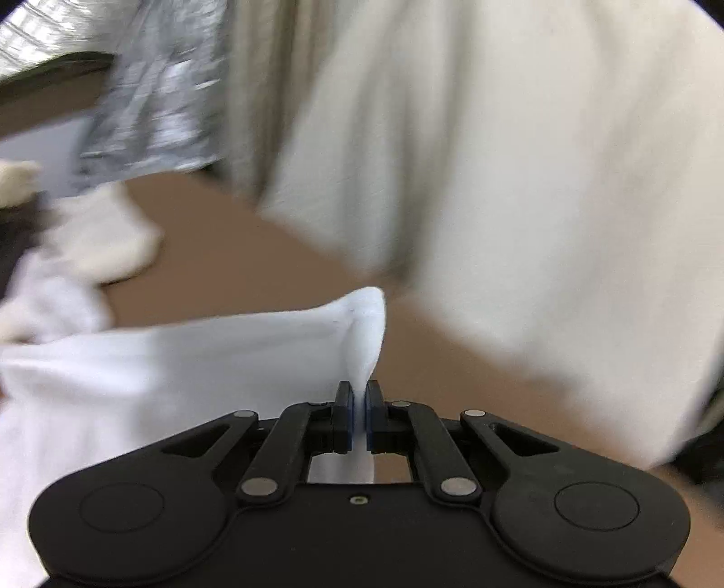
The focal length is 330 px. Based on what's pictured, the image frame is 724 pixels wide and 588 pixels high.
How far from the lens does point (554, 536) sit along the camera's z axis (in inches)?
1.55

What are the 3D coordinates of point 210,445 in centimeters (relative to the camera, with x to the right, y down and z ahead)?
(-3.9, 3.4, 7.7)

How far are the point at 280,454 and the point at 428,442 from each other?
0.111 feet

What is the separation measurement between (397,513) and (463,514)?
12 millimetres

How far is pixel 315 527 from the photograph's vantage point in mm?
47

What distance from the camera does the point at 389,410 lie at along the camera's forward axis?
0.340 feet

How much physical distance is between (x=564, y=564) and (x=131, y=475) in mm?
79

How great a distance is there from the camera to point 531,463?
60mm

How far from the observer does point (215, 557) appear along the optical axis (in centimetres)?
3.8

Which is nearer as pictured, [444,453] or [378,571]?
[378,571]

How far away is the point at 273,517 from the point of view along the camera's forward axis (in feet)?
0.161

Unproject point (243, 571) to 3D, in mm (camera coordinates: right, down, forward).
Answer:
(-17, 37, 36)

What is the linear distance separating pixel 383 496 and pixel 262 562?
26mm

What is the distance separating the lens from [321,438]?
0.306 feet

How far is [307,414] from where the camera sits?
0.093m

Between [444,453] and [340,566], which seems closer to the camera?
[340,566]

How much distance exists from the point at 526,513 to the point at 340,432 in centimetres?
5.9

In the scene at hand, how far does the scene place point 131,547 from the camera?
0.112ft

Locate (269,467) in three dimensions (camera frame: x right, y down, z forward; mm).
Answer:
(-19, 32, 63)

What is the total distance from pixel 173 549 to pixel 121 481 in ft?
0.076
